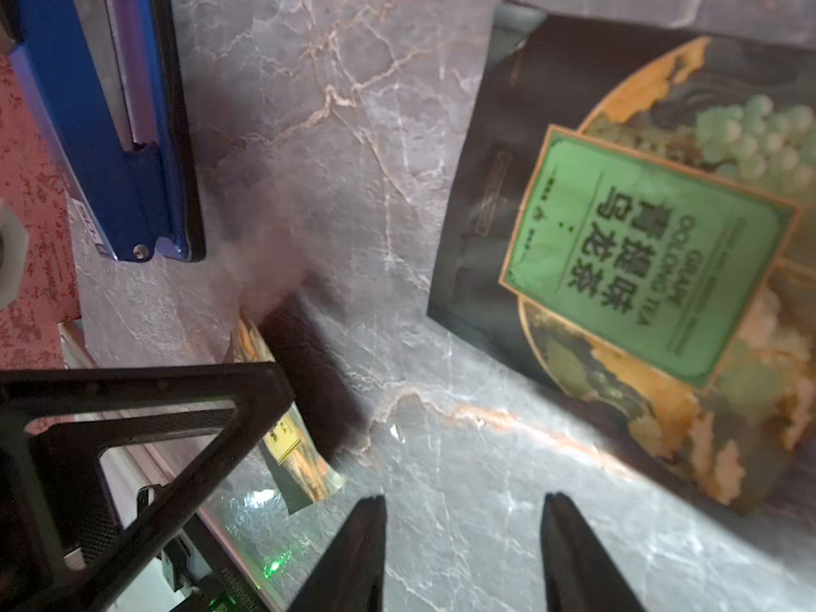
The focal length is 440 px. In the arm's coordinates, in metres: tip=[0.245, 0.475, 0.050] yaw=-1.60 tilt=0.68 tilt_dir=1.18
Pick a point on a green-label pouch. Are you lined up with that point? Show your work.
Green-label pouch: at (684, 251)
Spot straight below the gripper: (535, 445)
Gap right in the image ≈ 0.032 m
Gap up in the image ≈ 0.057 m
Image right, in the arm's axes = (cos(yaw), sin(yaw)) = (cos(-1.60), sin(-1.60)) = (-0.029, -1.000)
Image up, in the arm's axes = (-sin(yaw), cos(yaw)) = (1.000, -0.029)
Move = gap right · image right + gap up · image up = 0.032 · (-0.029, -1.000) + 0.057 · (1.000, -0.029) = (0.056, -0.034) m
Goal = tip + move = (0.245, 0.475) + (0.056, -0.034) = (0.301, 0.441) m
Length of the move = √(0.056² + (-0.034)²) = 0.066 m
Lined up (within 0.02 m)? 0.066 ≥ 0.02, so no
